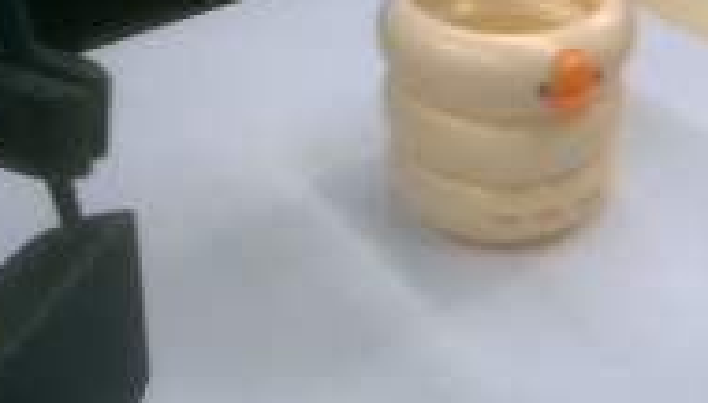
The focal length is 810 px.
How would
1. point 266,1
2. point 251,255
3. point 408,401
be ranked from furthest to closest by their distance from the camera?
point 266,1 > point 251,255 > point 408,401

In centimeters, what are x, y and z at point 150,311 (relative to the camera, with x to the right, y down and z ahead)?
(-8.3, 4.5, 33.5)

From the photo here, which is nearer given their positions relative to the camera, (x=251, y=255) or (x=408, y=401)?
(x=408, y=401)

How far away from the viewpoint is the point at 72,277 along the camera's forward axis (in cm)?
8.1

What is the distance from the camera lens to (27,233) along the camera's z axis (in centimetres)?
37.7

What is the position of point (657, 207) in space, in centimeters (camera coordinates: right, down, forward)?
(13.7, 0.3, 36.2)

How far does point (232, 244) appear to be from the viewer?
362 mm

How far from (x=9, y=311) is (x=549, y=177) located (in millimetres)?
271

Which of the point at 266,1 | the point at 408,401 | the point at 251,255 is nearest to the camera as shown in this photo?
the point at 408,401

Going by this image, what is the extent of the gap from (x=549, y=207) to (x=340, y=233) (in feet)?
0.304

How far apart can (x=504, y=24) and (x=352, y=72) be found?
12.5cm

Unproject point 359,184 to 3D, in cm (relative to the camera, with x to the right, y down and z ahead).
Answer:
(0.3, -0.8, 38.9)

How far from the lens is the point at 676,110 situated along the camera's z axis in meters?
0.418

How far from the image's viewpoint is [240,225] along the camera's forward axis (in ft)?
1.216

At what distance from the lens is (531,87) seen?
291 millimetres

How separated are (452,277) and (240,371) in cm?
9.5

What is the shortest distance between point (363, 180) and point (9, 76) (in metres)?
0.221

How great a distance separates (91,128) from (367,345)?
0.519 feet

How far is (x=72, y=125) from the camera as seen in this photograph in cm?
18.6

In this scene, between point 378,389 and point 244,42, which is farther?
point 244,42

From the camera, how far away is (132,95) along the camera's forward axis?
460 millimetres

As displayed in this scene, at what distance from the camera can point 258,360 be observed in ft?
1.023

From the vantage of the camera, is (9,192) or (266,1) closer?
(9,192)
